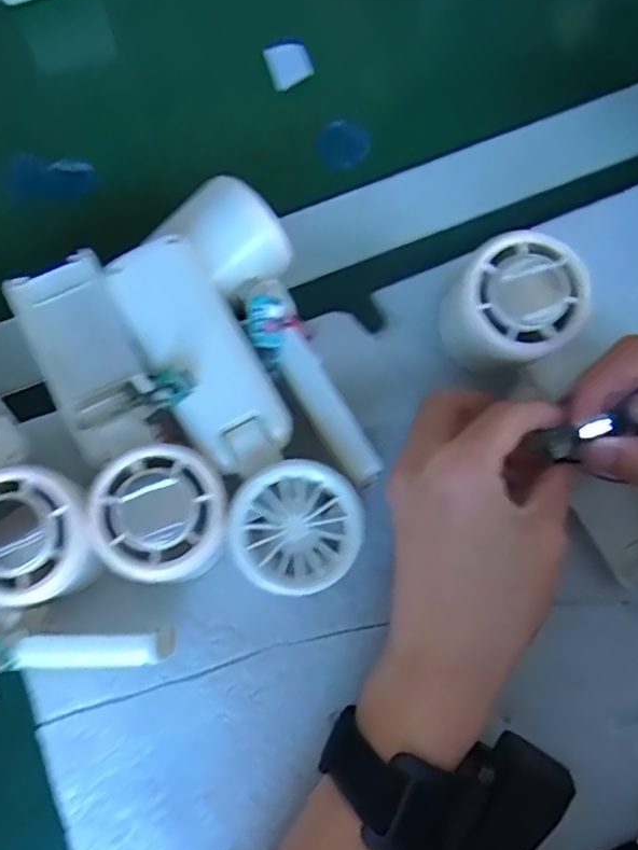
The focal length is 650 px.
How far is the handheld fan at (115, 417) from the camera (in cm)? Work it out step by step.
Edges: (73, 255), (188, 580)
Actual size ≈ 15.5 cm
Size in pixels = √((188 − 73)² + (580 − 255)²) = 345 px
Depth = focal length × actual size ÷ size in pixels = 650 × 15.5 ÷ 345 = 29.2 cm
